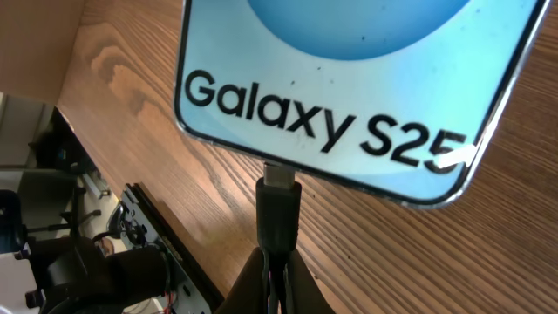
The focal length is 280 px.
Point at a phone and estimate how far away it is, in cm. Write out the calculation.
Location: (351, 88)
Opposite edges: (174, 104), (504, 104)
Apparent size = 504 - 174 = 330 px
Actual size ~ 7.0 cm
Distance from the camera = focal length * actual size / apparent size = 280 * 7.0 / 330 = 5.9 cm
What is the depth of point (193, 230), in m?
0.372
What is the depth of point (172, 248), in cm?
35.8
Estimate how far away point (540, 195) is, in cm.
18.3
